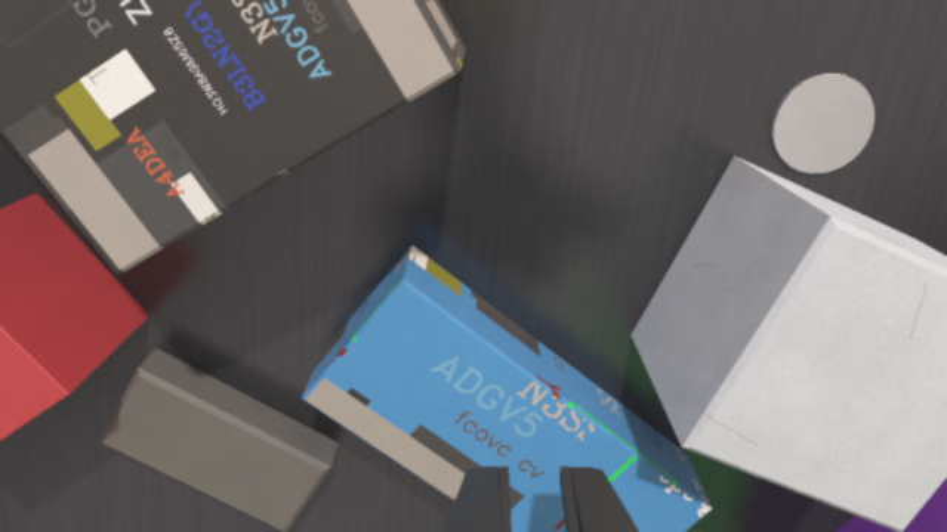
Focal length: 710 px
<question>how much to move the arm left or right and up or down so it lines up with the coin
Tell me briefly.</question>
<answer>It needs 7.4 cm to the right and 6.4 cm up.</answer>
<question>how much to move the arm left or right and up or down so it lines up with the block located at 805,348
Tell me briefly.</question>
<answer>It needs 5.3 cm to the right and 3.1 cm up.</answer>
<question>how much to move the arm left or right and up or down so it lines up with point 45,510
Tell me briefly.</question>
<answer>It needs 15.0 cm to the left and 5.9 cm down.</answer>
<question>how much to move the arm left or right and up or down so it lines up with point 477,80
Tell me briefly.</question>
<answer>It needs 1.3 cm to the left and 7.4 cm up.</answer>
